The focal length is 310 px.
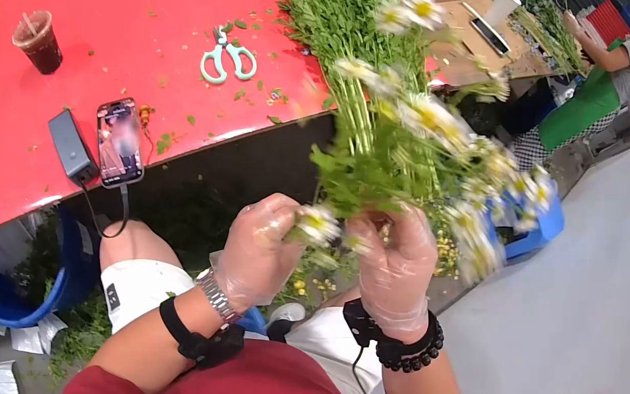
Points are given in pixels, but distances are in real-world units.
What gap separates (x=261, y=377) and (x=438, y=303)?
1293mm

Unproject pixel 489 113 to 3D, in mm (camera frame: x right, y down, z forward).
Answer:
(1168, -548, 1803)

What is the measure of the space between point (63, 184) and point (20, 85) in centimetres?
28.3

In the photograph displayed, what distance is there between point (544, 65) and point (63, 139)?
169.9 cm

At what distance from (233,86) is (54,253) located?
0.75 meters

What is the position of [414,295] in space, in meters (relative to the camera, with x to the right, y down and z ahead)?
(0.095, 0.091, 0.275)

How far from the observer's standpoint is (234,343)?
34.0cm

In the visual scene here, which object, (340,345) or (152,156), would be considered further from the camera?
(340,345)

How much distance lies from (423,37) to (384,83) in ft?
0.94

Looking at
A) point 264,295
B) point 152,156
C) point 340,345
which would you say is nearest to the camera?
point 264,295

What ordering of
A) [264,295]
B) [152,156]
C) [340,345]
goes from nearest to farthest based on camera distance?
[264,295]
[152,156]
[340,345]

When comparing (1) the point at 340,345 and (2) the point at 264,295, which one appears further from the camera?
(1) the point at 340,345

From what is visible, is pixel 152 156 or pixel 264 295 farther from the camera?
pixel 152 156

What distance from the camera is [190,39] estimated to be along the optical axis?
543 mm

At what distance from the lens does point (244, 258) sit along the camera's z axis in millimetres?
315

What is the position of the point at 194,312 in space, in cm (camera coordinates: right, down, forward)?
(-13.1, 12.9, 31.2)

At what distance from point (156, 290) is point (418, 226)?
482mm

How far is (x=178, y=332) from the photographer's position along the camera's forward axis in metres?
0.30

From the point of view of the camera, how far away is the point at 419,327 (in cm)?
29.1

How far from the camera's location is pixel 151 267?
527 mm

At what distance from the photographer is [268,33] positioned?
609mm

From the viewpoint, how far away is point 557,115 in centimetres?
144.6

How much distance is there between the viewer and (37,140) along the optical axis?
39.1 cm
